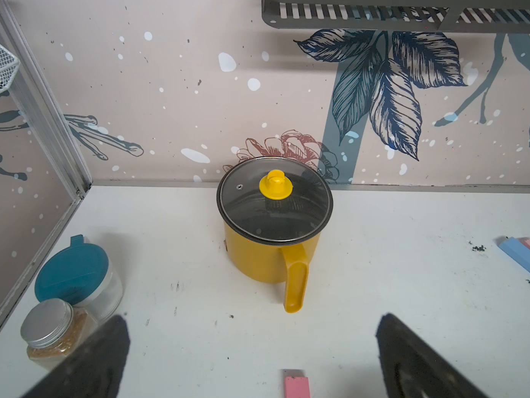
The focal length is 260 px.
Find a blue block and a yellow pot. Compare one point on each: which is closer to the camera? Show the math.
Blue block: pixel (525, 257), depth ≈ 44.4 cm
Yellow pot: pixel (274, 197), depth ≈ 36.2 cm
Compare the depths: 36.2 < 44.4
Closer: yellow pot
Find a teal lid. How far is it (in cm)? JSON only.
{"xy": [71, 275], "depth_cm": 33.3}
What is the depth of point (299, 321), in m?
0.375
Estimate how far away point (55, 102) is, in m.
0.494
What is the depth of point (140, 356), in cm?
34.1
